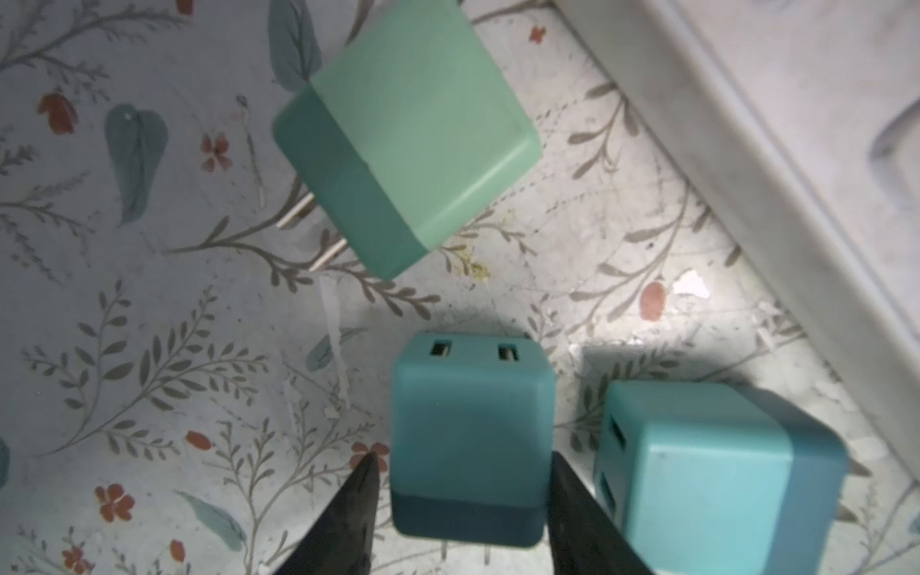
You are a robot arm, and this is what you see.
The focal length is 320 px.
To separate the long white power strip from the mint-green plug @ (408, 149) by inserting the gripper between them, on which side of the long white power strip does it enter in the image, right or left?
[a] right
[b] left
b
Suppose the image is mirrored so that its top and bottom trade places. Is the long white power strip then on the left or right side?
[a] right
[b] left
a
